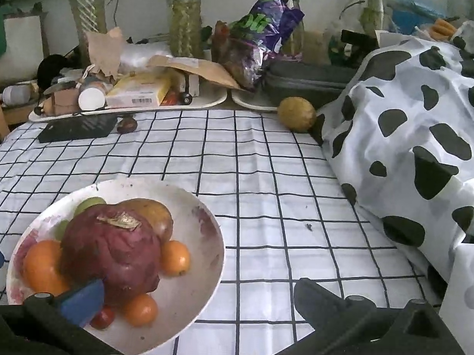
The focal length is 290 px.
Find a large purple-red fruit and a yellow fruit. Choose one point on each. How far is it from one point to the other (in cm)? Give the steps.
Large purple-red fruit: at (110, 243), depth ≈ 18.3 cm
Yellow fruit: at (296, 114), depth ≈ 41.1 cm
Offset in the image plane ≈ 26.8 cm
Depth offset = 41.1 - 18.3 = 22.8 cm
Straight-line distance = √(offset in the image plane² + depth offset²) = √(26.8² + 22.8²) = 35.2 cm
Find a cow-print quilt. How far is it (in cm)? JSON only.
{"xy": [415, 140], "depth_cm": 28.7}
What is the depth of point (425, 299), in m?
0.208
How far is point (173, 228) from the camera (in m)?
0.284
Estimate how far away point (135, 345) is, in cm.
19.5
